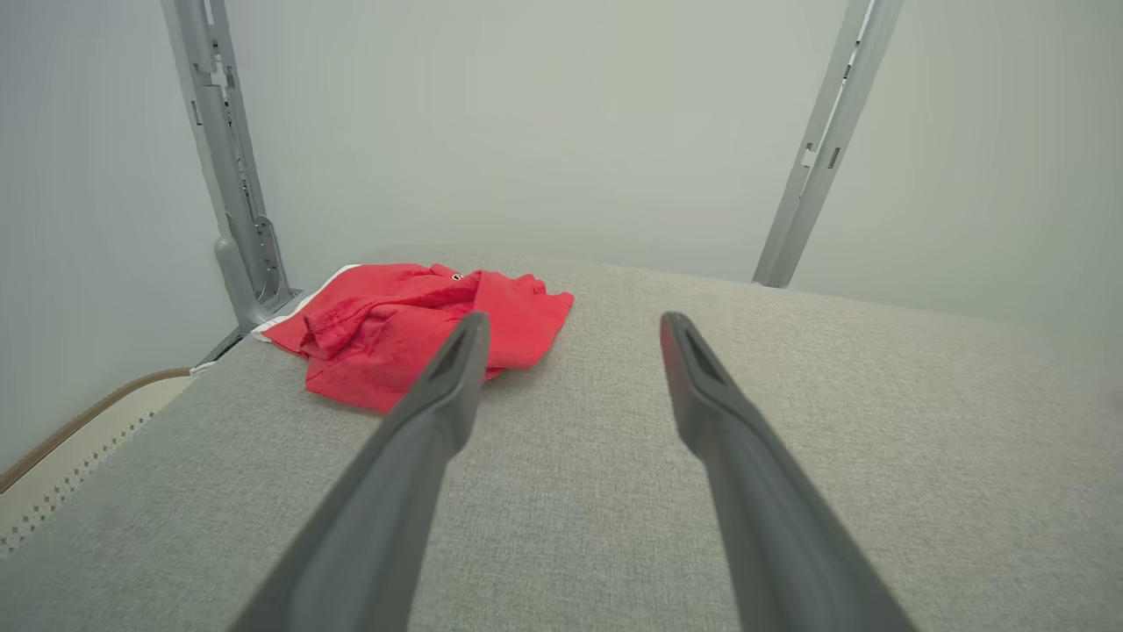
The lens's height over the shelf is 22.6 centimeters.
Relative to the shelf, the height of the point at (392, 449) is 16.6 centimeters.
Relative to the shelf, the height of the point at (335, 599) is 16.4 centimeters.
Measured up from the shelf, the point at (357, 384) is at 2.3 centimeters.
